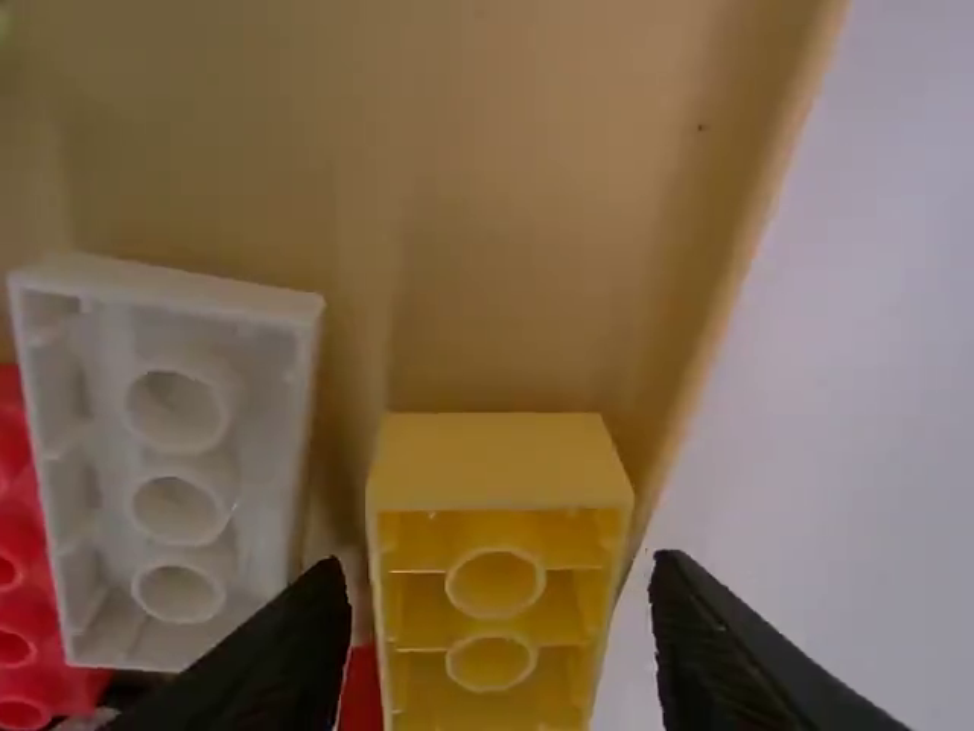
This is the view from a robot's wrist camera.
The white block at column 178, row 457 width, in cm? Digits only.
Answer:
3.4
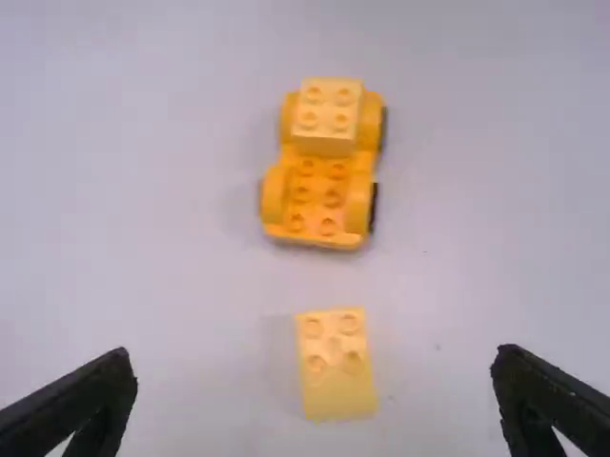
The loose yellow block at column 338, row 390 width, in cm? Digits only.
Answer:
3.2
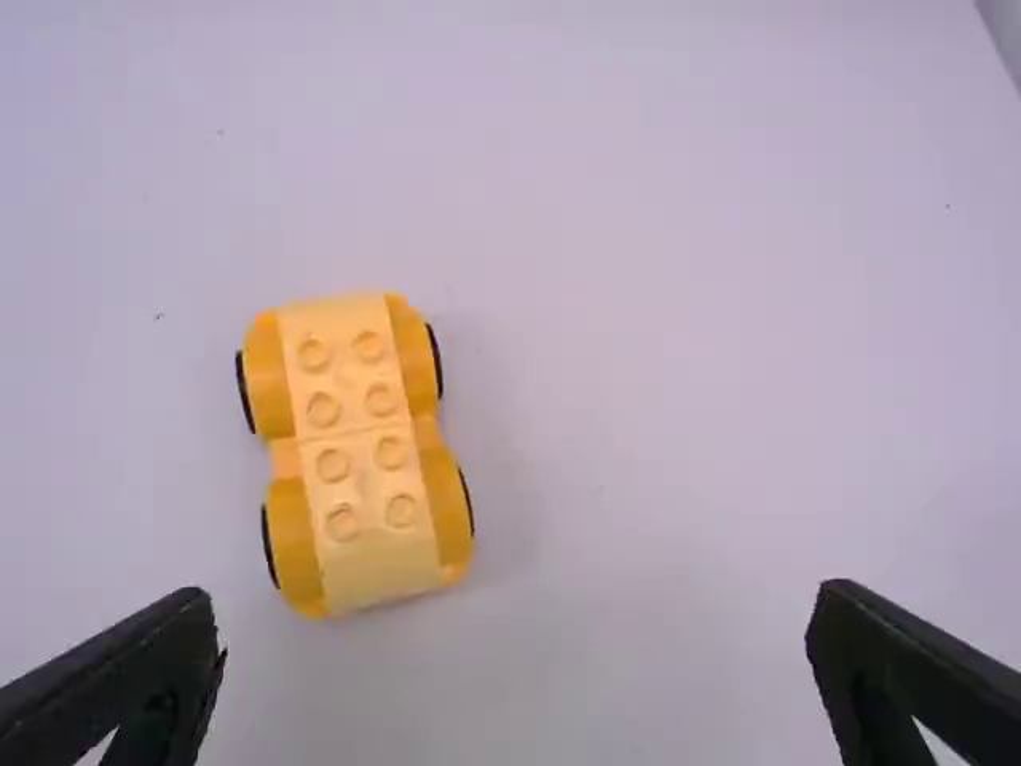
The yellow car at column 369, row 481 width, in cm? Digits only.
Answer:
5.0
